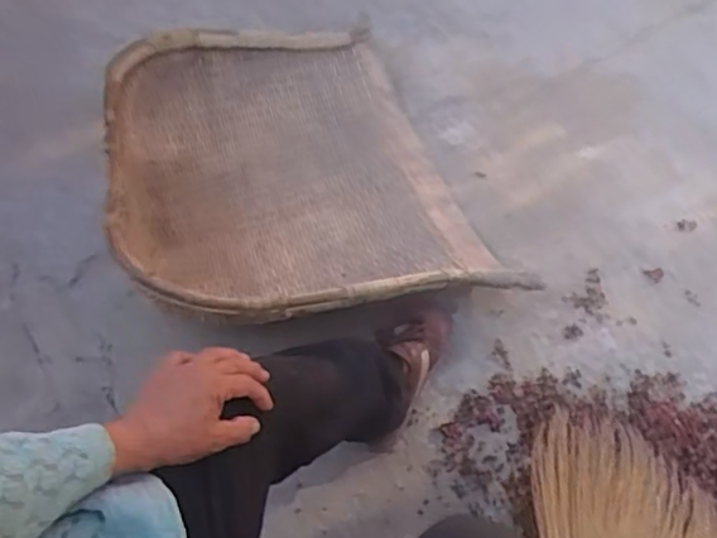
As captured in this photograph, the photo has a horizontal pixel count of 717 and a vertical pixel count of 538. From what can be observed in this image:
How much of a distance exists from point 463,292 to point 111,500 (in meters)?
0.63

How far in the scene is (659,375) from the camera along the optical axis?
100.0cm

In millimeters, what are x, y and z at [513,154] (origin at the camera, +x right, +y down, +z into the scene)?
(248, -183, 1196)

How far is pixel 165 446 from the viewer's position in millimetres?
578

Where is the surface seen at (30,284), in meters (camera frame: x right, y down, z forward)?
(-0.520, 0.025, 1.185)

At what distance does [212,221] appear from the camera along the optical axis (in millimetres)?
1214

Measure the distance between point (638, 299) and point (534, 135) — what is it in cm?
33.6

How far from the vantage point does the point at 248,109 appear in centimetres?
128.5

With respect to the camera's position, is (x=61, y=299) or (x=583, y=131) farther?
(x=583, y=131)

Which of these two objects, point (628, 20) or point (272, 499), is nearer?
point (272, 499)

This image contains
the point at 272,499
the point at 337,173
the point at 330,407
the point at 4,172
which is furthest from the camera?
the point at 4,172

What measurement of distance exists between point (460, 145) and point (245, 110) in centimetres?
37.2

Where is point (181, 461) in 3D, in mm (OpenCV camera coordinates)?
(-141, 153, 595)

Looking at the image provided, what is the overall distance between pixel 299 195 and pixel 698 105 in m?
0.67

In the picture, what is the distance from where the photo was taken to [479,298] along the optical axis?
3.516 feet

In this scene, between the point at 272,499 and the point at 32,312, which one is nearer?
the point at 272,499

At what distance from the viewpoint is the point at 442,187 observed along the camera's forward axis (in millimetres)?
1190

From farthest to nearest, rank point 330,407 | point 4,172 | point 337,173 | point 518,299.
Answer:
1. point 4,172
2. point 337,173
3. point 518,299
4. point 330,407

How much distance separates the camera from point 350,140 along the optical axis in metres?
1.25

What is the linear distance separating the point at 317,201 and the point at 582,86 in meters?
0.49

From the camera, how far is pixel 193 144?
4.184ft

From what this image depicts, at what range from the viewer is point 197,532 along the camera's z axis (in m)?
0.66

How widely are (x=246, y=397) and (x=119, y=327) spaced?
20.12 inches
